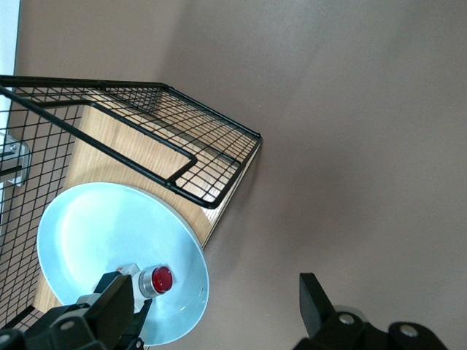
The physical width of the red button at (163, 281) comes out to 19 millimetres.
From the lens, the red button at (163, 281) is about 272 millimetres away.
